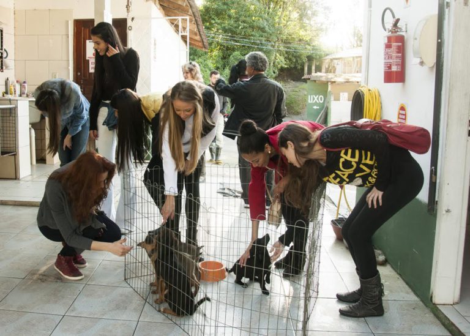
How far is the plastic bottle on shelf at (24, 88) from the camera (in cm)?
699.2
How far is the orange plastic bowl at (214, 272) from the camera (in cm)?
302.7
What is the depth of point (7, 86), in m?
6.680
